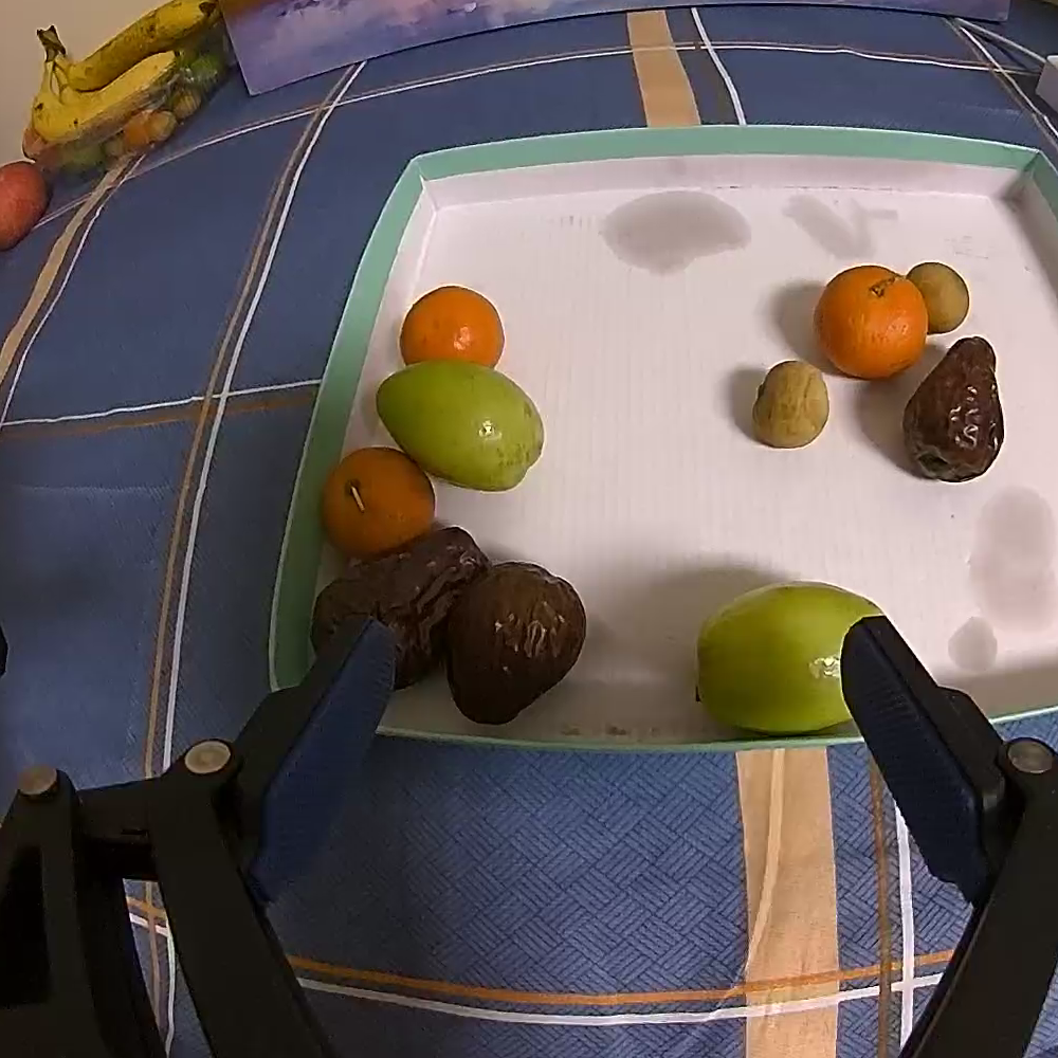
Please work out how wide the green fruit at pixel (466, 422) is. Report lengths in m. Digits only.
0.049
Let me know the depth of the green fruit at pixel (466, 422). Report lengths in m. Digits only.
0.180
What depth does the camera see the tray at? Report lengths in m. Digits only.
0.244
